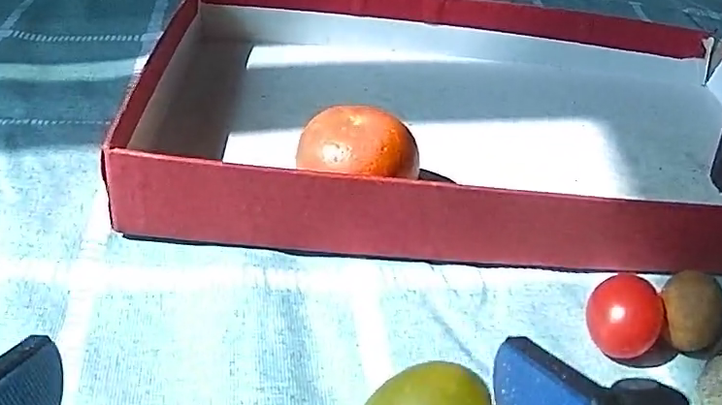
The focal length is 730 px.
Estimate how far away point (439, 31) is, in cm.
38.9
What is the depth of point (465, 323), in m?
0.221
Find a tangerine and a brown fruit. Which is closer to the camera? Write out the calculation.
Tangerine: pixel (345, 138), depth: about 25.0 cm
Brown fruit: pixel (696, 299), depth: about 19.9 cm
Comparison: 19.9 < 25.0
Closer: brown fruit
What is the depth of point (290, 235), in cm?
24.1
